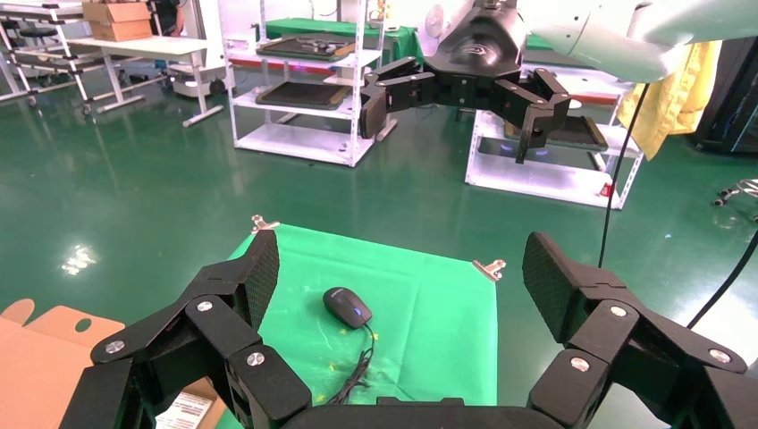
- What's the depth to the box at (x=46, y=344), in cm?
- Around 62.9 cm.
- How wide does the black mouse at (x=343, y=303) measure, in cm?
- Around 5.2 cm.
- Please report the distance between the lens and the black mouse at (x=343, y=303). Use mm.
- Around 701 mm.
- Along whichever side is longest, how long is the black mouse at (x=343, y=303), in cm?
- Around 9.3 cm.
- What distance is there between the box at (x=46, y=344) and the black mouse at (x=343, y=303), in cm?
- Around 48.8 cm.
